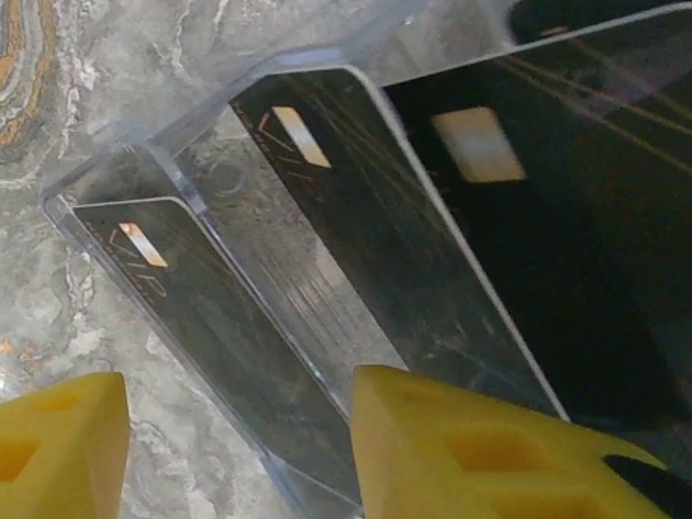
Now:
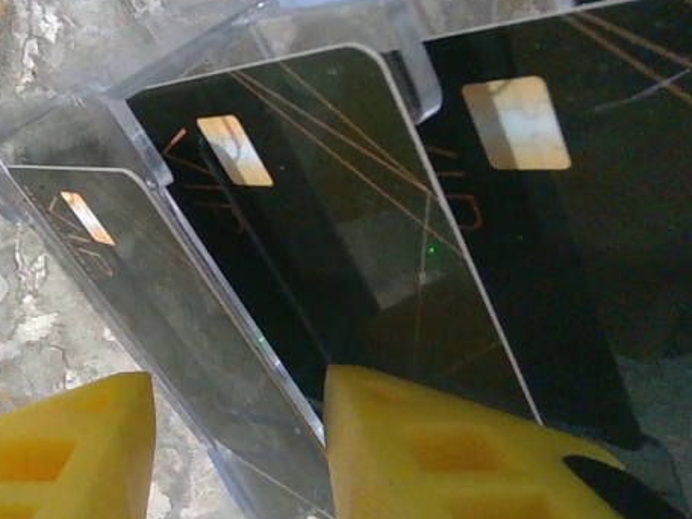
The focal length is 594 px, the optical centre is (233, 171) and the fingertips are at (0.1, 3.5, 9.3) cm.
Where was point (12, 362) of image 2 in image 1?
[67, 374]
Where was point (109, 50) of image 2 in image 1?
[140, 94]
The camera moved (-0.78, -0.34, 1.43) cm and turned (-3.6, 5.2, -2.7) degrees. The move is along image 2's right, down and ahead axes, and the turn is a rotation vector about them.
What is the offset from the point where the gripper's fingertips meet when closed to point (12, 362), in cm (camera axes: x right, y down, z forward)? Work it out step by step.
Same point in image 1: (67, 374)
Lens distortion: small
With the camera's turn undone = (67, 374) rotated by (3.6, -5.2, 2.7) degrees = (2, 329)
Parallax in y = 329 - 362 = -33 px
Pixels from centre = 329 - 171 = 158 px
Depth = (focal length · move down - pixels from centre · move ahead) / parallax = (594 · (-0.34) - 158 · 1.43) / (-33) = (-201.96 - 225.94) / (-33) = -427.9 / (-33) = 13.0 cm
Right of the camera = (x - centre x) · depth / focal length = (12 - 233) · 13.0 / 594 = -4.8 cm
Down from the camera = (y - centre y) · depth / focal length = (362 - 171) · 13.0 / 594 = 4.2 cm
Offset = (right, down, depth) - fingertips = (-4.8, 4.2, 13.0) - (0.1, 3.5, 9.3) = (-4.9, 0.7, 3.7) cm
If I closed now, would that point be between the fingertips? no
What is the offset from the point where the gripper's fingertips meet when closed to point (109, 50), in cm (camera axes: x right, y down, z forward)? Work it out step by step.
Same point in image 1: (140, 94)
Lens distortion: small
With the camera's turn undone = (140, 94) rotated by (3.6, -5.2, 2.7) degrees = (87, 48)
Parallax in x = 87 - 109 = -22 px
Pixels from centre = 87 - 233 = -146 px
Depth = (focal length · move right - pixels from centre · move ahead) / parallax = (594 · (-0.78) - (-146) · 1.43) / (-22) = (-463.32 - (-208.78)) / (-22) = -254.54 / (-22) = 11.6 cm
Right of the camera = (x - centre x) · depth / focal length = (109 - 233) · 11.6 / 594 = -2.4 cm
Down from the camera = (y - centre y) · depth / focal length = (50 - 171) · 11.6 / 594 = -2.4 cm
Offset = (right, down, depth) - fingertips = (-2.4, -2.4, 11.6) - (0.1, 3.5, 9.3) = (-2.5, -5.9, 2.3) cm
If I closed now, would that point be between the fingertips? no
